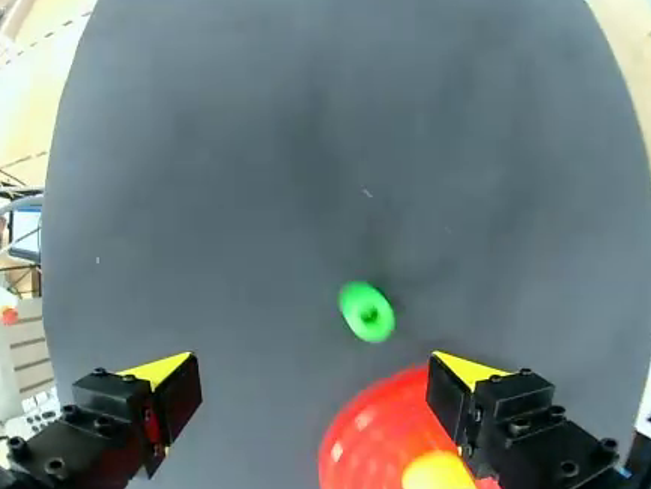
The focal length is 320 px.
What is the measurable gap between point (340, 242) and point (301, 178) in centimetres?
5.2

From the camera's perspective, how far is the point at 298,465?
199 millimetres

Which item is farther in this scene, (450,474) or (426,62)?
(426,62)

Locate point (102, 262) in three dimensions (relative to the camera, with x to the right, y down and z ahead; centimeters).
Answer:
(-18.5, 1.5, 21.8)

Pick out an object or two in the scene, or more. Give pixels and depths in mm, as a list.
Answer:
- green cylinder (367, 313): 158 mm

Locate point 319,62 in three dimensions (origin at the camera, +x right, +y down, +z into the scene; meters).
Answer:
(-0.005, -0.144, 0.223)

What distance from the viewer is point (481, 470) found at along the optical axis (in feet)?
0.19

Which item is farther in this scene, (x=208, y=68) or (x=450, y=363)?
(x=208, y=68)

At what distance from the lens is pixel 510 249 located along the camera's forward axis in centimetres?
20.5

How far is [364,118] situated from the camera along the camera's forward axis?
0.22 meters

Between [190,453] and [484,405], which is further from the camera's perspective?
[190,453]

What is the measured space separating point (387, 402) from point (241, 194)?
0.17m

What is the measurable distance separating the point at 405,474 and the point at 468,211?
7.55 inches

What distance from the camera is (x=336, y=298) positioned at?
208mm

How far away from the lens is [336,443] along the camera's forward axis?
19.1cm

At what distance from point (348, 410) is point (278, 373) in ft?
0.18

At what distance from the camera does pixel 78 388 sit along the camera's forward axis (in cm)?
5.5

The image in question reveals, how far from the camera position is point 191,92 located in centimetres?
22.6
